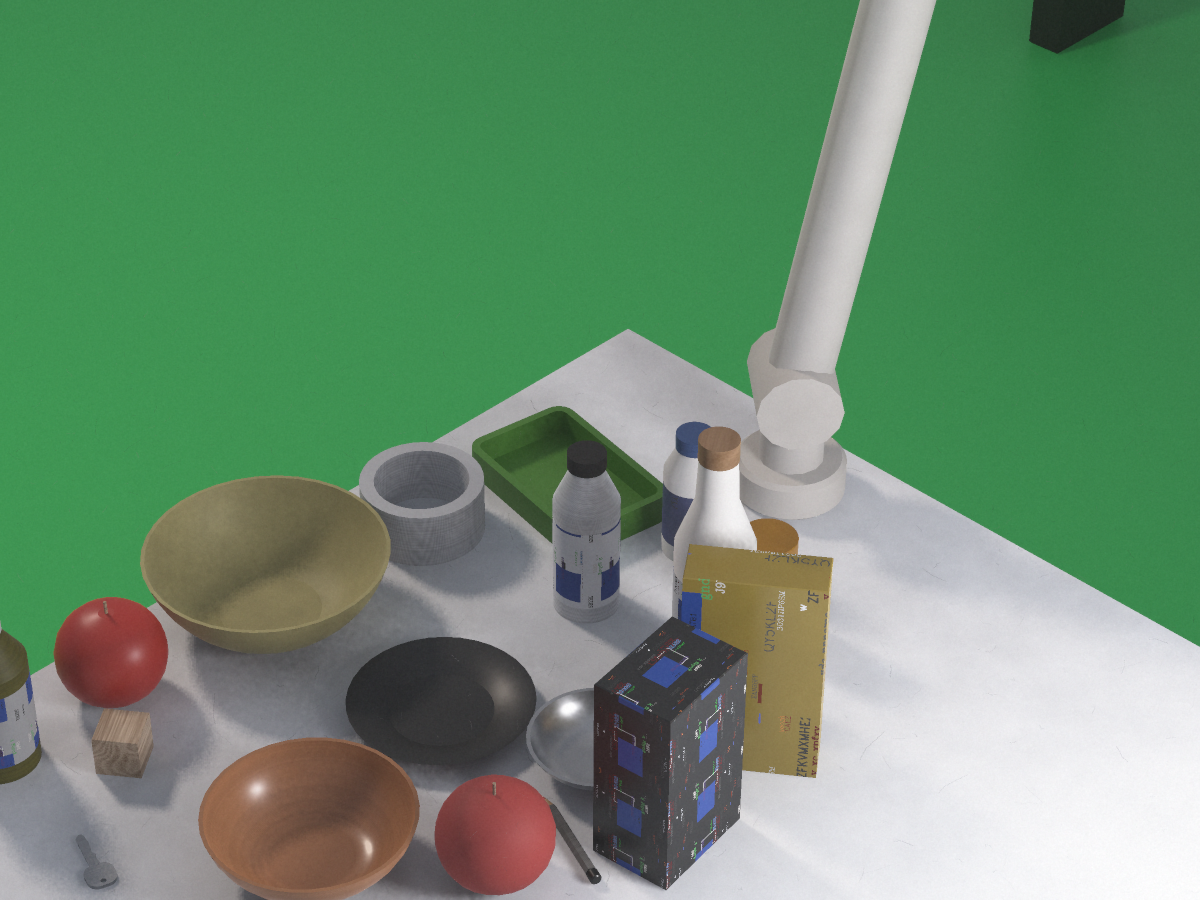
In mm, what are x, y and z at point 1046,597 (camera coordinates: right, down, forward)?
(348, 115, 2225)

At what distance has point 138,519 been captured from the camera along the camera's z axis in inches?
143.41

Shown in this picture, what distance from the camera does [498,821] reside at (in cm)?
192.2

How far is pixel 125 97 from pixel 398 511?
2.418m

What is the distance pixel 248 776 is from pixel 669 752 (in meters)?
0.318

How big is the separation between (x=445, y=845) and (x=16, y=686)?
33.2 cm

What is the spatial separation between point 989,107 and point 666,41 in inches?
21.46

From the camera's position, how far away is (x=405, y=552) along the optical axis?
88.40 inches

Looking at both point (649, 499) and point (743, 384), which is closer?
point (649, 499)

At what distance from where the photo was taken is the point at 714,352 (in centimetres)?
394.6

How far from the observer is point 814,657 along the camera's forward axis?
1992 millimetres

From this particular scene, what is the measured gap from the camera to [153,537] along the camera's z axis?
2186 millimetres

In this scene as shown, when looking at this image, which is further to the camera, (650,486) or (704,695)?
(650,486)

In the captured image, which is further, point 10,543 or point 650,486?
point 10,543

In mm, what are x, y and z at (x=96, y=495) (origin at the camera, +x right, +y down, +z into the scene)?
(-650, 59, 3682)

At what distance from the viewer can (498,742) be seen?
2.070m

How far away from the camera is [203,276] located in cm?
409.0

